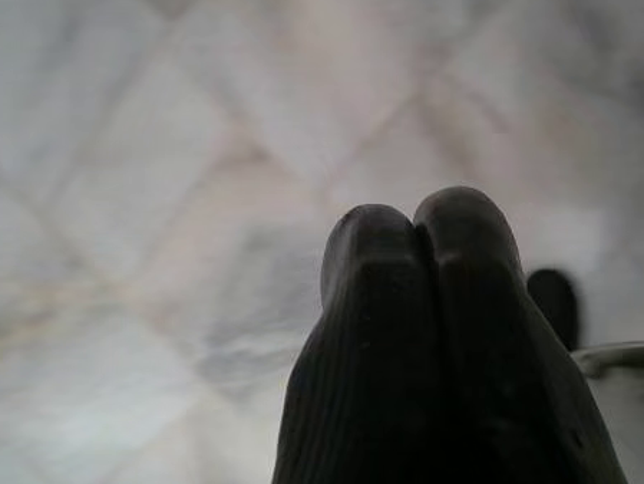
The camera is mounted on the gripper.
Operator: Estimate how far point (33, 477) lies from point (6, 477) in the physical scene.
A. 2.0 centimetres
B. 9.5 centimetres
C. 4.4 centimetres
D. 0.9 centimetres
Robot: C
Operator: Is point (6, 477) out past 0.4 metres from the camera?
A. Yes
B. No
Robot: A
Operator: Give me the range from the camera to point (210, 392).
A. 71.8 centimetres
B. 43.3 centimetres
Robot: A
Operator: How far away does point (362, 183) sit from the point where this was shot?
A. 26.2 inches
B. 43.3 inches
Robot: A
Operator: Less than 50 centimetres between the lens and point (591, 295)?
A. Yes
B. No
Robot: B
